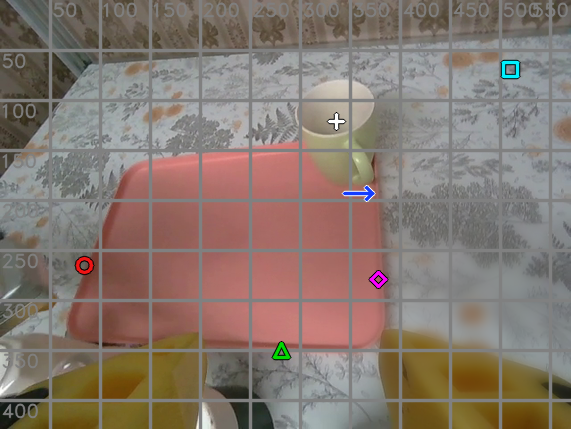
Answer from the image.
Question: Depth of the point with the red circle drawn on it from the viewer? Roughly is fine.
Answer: Approximately 48 cm.

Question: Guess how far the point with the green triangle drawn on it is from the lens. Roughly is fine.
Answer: It's 35 cm away.

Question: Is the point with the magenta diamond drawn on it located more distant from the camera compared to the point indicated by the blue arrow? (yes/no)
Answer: No

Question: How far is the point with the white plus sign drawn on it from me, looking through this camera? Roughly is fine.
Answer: The depth is 40 cm.

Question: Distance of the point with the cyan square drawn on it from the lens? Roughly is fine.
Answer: It's about 46 cm away.

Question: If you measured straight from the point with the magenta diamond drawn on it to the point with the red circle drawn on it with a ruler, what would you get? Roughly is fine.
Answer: About 39 cm, straight-line.

